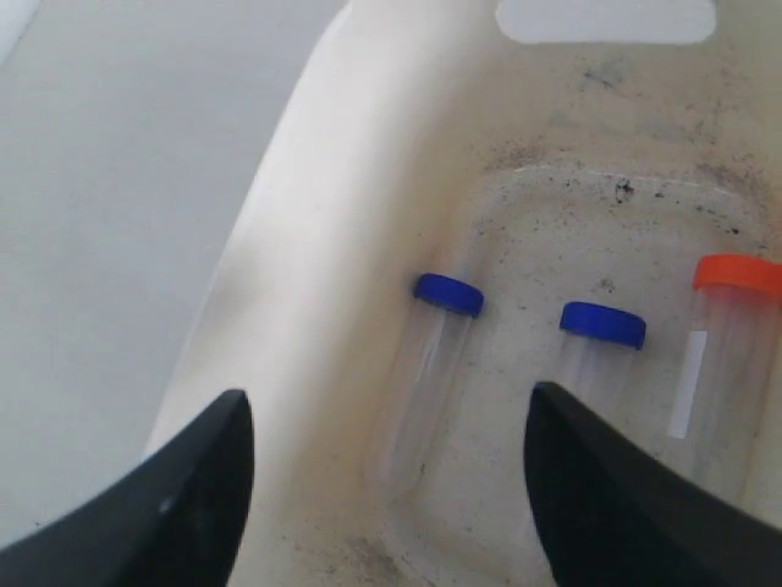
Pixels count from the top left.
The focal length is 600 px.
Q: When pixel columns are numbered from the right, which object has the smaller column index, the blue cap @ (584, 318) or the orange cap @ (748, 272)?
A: the orange cap
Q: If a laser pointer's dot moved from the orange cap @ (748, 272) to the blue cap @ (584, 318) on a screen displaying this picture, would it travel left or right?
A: left
